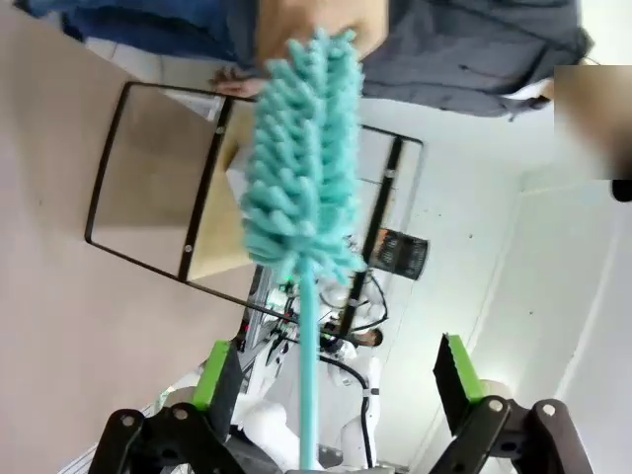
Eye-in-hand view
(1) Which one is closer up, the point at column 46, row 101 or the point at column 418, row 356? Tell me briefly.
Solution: The point at column 46, row 101 is nearer.
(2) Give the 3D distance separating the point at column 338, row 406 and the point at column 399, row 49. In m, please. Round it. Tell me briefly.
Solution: I'd say 4.1 meters.
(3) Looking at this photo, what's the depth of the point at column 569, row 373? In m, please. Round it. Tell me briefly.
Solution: The depth is 1.8 meters.
